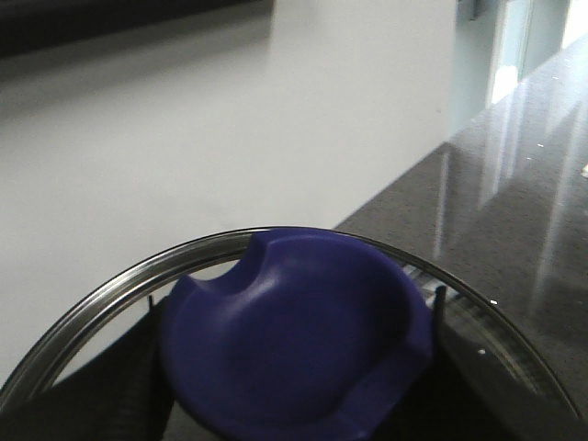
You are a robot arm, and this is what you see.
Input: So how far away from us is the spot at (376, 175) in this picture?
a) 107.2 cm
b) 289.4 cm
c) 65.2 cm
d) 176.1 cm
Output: c
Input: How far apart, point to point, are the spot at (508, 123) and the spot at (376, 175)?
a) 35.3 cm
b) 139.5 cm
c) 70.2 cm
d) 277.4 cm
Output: a
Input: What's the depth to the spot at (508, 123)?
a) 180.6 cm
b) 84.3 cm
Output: b
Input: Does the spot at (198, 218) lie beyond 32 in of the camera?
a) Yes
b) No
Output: b
